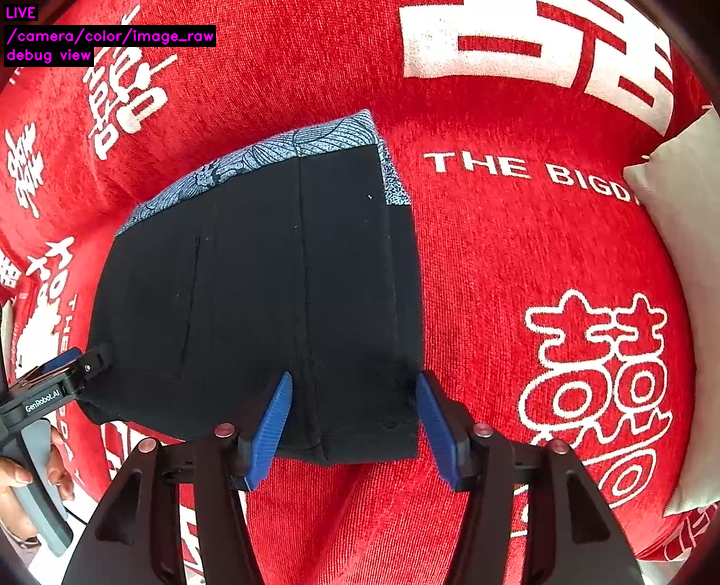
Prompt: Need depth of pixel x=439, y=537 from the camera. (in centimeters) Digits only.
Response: 12.0

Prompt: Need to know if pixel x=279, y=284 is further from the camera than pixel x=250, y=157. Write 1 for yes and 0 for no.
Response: 0

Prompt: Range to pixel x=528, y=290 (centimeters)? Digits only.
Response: 16.0

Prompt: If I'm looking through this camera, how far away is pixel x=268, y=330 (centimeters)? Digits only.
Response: 13.0

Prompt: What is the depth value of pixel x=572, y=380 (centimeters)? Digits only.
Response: 13.5

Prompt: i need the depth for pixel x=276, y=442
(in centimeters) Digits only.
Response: 8.8

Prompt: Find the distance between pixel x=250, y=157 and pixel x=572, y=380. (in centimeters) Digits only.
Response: 26.4

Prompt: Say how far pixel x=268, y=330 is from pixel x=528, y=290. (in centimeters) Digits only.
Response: 16.3

